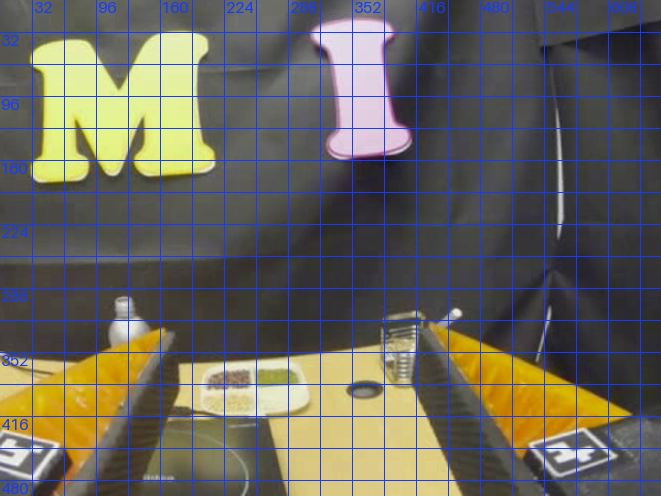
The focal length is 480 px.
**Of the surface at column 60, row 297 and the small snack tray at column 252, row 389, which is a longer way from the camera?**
the surface at column 60, row 297

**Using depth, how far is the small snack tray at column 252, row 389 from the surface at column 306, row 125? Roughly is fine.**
about 551 millimeters

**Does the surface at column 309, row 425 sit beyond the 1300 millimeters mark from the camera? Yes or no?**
no

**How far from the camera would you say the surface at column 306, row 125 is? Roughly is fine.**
about 867 millimeters

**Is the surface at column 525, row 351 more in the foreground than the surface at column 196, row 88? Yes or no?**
no

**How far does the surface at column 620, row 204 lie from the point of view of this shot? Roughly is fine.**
about 791 millimeters

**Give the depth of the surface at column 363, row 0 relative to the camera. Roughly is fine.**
about 831 millimeters

